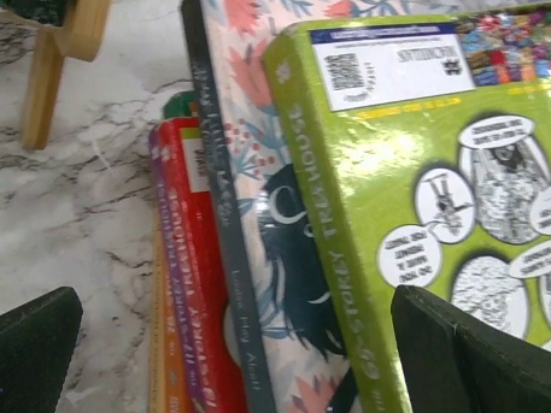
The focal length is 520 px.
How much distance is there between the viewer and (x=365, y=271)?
0.541 feet

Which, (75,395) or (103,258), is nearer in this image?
(75,395)

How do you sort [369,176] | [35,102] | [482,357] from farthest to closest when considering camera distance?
[35,102]
[369,176]
[482,357]

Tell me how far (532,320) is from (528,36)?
12.0cm

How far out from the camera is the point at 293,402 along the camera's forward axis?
17.0 centimetres

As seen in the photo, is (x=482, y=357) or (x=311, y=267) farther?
(x=311, y=267)

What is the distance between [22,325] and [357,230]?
0.329 feet

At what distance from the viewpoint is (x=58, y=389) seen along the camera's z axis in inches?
5.01

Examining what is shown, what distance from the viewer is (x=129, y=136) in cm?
31.9

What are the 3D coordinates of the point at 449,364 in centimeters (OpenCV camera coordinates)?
(3.6, 3.3, 10.7)

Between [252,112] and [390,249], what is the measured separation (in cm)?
6.7

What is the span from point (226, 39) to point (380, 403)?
13.5 cm

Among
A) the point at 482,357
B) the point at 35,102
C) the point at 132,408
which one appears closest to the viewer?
the point at 482,357

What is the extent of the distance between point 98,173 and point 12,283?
0.08 meters

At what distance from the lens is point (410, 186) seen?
0.18m

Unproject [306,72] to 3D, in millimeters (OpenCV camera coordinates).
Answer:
(10, -43, 171)

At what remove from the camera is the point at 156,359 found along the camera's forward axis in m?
0.29

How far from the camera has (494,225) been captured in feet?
0.64

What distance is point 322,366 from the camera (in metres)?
0.18

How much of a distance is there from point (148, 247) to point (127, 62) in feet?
0.39

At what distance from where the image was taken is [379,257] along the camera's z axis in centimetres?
16.8

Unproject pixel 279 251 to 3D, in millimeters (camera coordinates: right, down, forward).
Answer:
(1, 15, 179)

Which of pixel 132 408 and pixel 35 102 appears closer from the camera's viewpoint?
pixel 35 102
